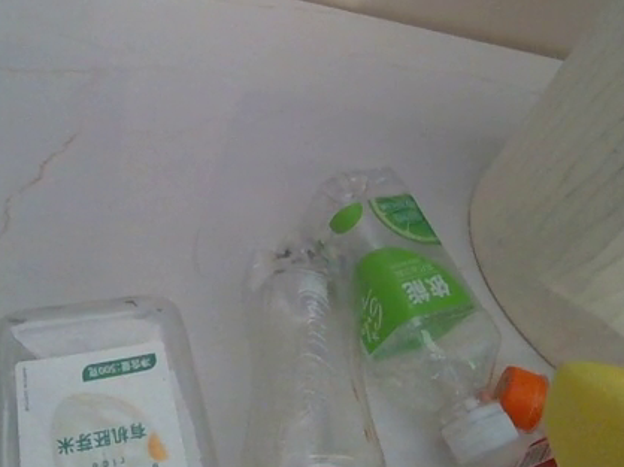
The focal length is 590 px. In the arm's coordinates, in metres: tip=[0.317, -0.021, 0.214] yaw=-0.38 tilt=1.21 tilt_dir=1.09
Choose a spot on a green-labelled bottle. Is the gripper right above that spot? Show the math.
Green-labelled bottle: pixel (408, 296)
Going straight down, the gripper lands: below the picture
Gap right in the picture ≈ 0.118 m
Gap up in the picture ≈ 0.118 m
Picture right, in the arm's axes = (cos(yaw), sin(yaw)) = (cos(-0.38), sin(-0.38)) = (0.929, -0.371)
Picture up, in the arm's axes = (-sin(yaw), cos(yaw)) = (0.371, 0.929)
Move = gap right × picture right + gap up × picture up = 0.118 × (0.929, -0.371) + 0.118 × (0.371, 0.929) = (0.153, 0.066) m
Target = tip + move = (0.317, -0.021) + (0.153, 0.066) = (0.470, 0.045) m
Distance to move = √(0.153² + 0.066²) = 0.167 m
Lined up (within 0.02 m)? 0.167 ≥ 0.02, so no
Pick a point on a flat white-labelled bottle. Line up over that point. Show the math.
Flat white-labelled bottle: pixel (100, 430)
Going straight down, the gripper lands: below the picture
Gap right in the picture ≈ -0.021 m
Gap up in the picture ≈ 0.042 m
Picture right, in the arm's axes = (cos(yaw), sin(yaw)) = (cos(-0.38), sin(-0.38)) = (0.929, -0.371)
Picture up, in the arm's axes = (-sin(yaw), cos(yaw)) = (0.371, 0.929)
Move = gap right × picture right + gap up × picture up = -0.021 × (0.929, -0.371) + 0.042 × (0.371, 0.929) = (-0.004, 0.047) m
Target = tip + move = (0.317, -0.021) + (-0.004, 0.047) = (0.313, 0.026) m
Distance to move = √((-0.004)² + 0.047²) = 0.047 m
Lined up already (within 0.02 m)? 0.047 ≥ 0.02, so no
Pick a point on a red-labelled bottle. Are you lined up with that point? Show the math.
Red-labelled bottle: pixel (318, 415)
Going straight down, the gripper lands: below the picture
Gap right in the picture ≈ 0.069 m
Gap up in the picture ≈ 0.058 m
Picture right, in the arm's axes = (cos(yaw), sin(yaw)) = (cos(-0.38), sin(-0.38)) = (0.929, -0.371)
Picture up, in the arm's axes = (-sin(yaw), cos(yaw)) = (0.371, 0.929)
Move = gap right × picture right + gap up × picture up = 0.069 × (0.929, -0.371) + 0.058 × (0.371, 0.929) = (0.086, 0.028) m
Target = tip + move = (0.317, -0.021) + (0.086, 0.028) = (0.403, 0.007) m
Distance to move = √(0.086² + 0.028²) = 0.090 m
Lined up (within 0.02 m)? 0.090 ≥ 0.02, so no
